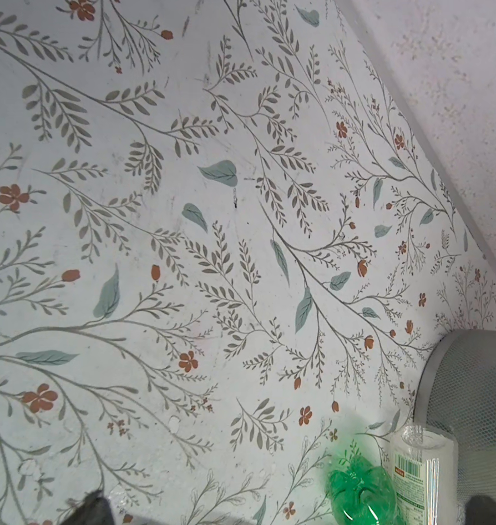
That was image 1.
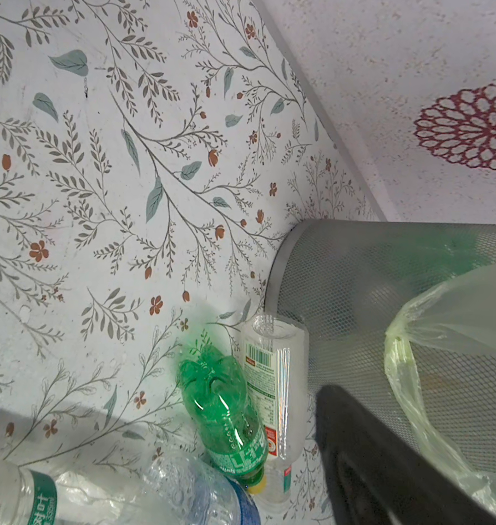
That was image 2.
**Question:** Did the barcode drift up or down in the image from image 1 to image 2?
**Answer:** up

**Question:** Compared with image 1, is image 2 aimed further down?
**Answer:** yes

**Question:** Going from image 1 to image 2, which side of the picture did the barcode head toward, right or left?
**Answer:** left

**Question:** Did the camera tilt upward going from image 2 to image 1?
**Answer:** yes

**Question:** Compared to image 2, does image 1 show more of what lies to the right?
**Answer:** no

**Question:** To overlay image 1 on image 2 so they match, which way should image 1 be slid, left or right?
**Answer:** left

